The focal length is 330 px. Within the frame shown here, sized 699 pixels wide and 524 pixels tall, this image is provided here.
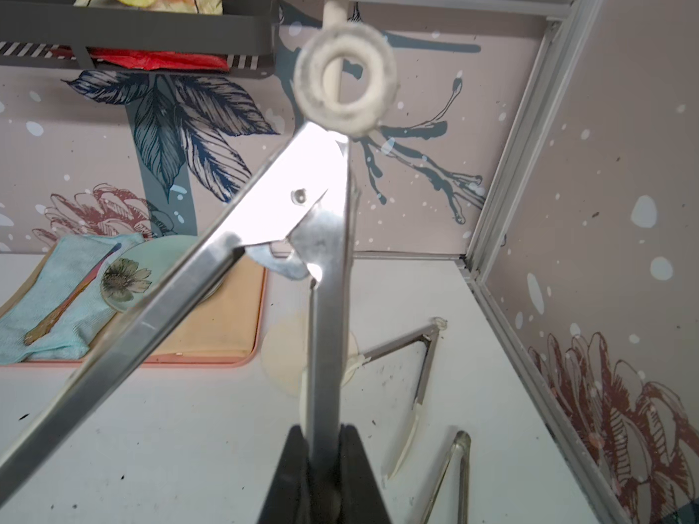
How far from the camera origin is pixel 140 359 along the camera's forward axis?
0.256 feet

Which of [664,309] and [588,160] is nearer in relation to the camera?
[664,309]

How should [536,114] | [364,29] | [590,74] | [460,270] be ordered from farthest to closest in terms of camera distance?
1. [460,270]
2. [536,114]
3. [590,74]
4. [364,29]

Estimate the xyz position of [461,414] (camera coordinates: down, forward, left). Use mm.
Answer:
(180, 446, -140)

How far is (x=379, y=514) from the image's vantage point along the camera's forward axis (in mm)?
66

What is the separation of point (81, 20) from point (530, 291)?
690 mm

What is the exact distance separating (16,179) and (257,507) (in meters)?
0.649

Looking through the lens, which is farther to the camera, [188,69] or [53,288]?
[53,288]

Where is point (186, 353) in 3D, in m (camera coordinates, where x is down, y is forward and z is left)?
(0.116, 0.441, 0.225)

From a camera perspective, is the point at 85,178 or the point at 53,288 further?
the point at 85,178

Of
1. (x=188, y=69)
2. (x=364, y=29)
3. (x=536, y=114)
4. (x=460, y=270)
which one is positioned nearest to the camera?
(x=364, y=29)

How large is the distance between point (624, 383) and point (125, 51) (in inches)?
26.51

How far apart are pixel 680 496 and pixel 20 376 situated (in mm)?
767

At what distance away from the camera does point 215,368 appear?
1.456ft

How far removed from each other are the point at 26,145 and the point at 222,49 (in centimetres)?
45.2

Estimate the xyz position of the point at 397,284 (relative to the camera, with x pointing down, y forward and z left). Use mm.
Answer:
(37, 621, -85)

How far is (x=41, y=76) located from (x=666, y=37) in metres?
0.817

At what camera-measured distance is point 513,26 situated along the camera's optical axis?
514 mm

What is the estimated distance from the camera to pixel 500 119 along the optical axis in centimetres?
60.6

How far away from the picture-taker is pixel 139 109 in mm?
514

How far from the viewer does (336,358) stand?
0.078 meters

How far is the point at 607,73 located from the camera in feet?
1.477

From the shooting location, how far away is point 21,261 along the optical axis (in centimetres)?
54.4
